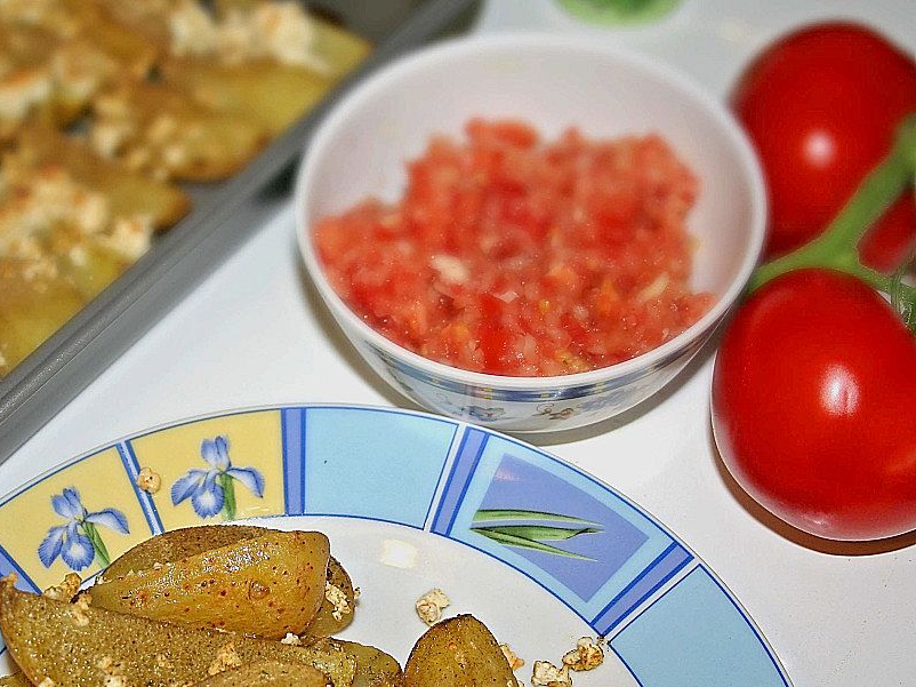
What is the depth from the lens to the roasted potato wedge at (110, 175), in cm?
49.6
